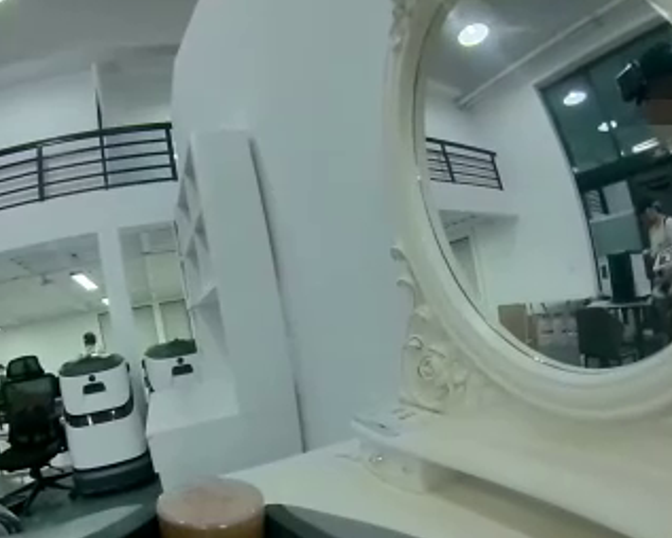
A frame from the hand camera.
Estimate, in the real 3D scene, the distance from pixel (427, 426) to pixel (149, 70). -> It's about 6.09 metres.
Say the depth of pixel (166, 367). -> Somewhere near 2.88 metres.
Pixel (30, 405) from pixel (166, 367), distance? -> Somewhere around 1.78 metres.
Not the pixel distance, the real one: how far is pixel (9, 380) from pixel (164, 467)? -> roughly 2.95 metres
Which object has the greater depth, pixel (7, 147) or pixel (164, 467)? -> Pixel (7, 147) is further.
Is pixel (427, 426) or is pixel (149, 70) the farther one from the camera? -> That's pixel (149, 70).
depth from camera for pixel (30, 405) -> Close to 2.23 metres.
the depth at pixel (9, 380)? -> 2.21 metres.
